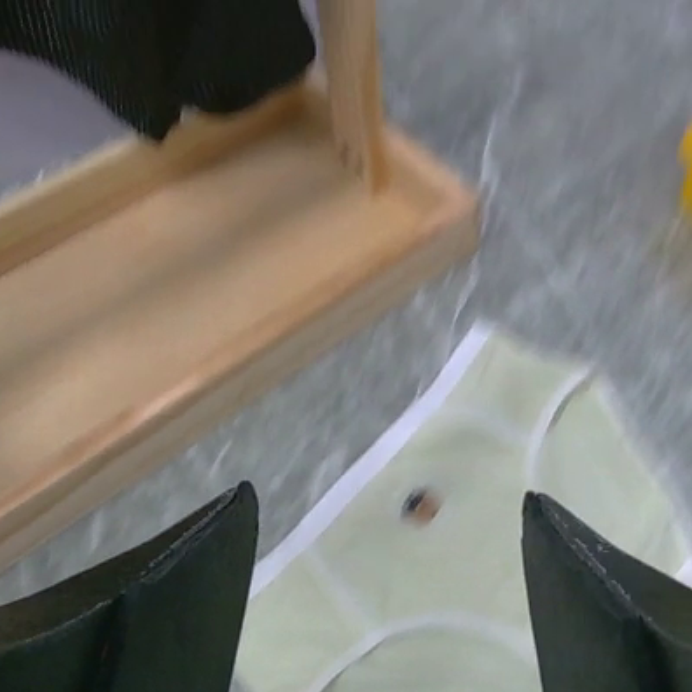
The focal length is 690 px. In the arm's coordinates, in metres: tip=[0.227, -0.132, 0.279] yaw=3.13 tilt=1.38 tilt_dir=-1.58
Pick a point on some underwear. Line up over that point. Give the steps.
Underwear: pixel (388, 645)
Where the gripper would land: (420, 684)
Error right in the image ≈ -0.018 m
Error up in the image ≈ 0.022 m
Image right, in the arm's axes = (cos(yaw), sin(yaw)) = (cos(3.13), sin(3.13)) = (-1.000, 0.012)
Image up, in the arm's axes = (-sin(yaw), cos(yaw)) = (-0.012, -1.000)
Move = error right · image right + error up · image up = -0.018 · (-1.000, 0.012) + 0.022 · (-0.012, -1.000) = (0.018, -0.022) m
Target = tip + move = (0.227, -0.132) + (0.018, -0.022) = (0.245, -0.154) m
Distance to move = √(0.018² + (-0.022)²) = 0.028 m
Already lined up (within 0.02 m)? 0.028 ≥ 0.02, so no
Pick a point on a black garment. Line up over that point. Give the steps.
Black garment: pixel (156, 60)
Where the gripper would land: (420, 684)
Error right in the image ≈ -0.162 m
Error up in the image ≈ 0.342 m
Image right, in the arm's axes = (cos(yaw), sin(yaw)) = (cos(3.13), sin(3.13)) = (-1.000, 0.012)
Image up, in the arm's axes = (-sin(yaw), cos(yaw)) = (-0.012, -1.000)
Move = error right · image right + error up · image up = -0.162 · (-1.000, 0.012) + 0.342 · (-0.012, -1.000) = (0.158, -0.344) m
Target = tip + move = (0.227, -0.132) + (0.158, -0.344) = (0.385, -0.476) m
Distance to move = √(0.158² + (-0.344)²) = 0.379 m
Already lined up (within 0.02 m)? 0.379 ≥ 0.02, so no
